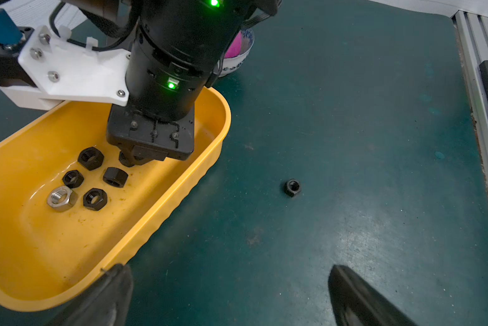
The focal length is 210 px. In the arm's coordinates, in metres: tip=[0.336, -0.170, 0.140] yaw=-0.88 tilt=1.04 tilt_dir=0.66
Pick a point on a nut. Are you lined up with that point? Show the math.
Nut: pixel (90, 159)
Spot straight below the gripper: (224, 291)
Gap right in the image ≈ -0.170 m
Gap up in the image ≈ 0.134 m
Image right, in the arm's axes = (cos(yaw), sin(yaw)) = (cos(-0.88), sin(-0.88)) = (0.637, -0.771)
Image up, in the arm's axes = (-sin(yaw), cos(yaw)) = (0.771, 0.637)
Move = gap right · image right + gap up · image up = -0.170 · (0.637, -0.771) + 0.134 · (0.771, 0.637) = (-0.005, 0.216) m
Goal = tip + move = (0.336, -0.170) + (-0.005, 0.216) = (0.331, 0.046) m
Distance to move = √((-0.005)² + 0.216²) = 0.216 m
Lined up (within 0.02 m)? 0.216 ≥ 0.02, so no
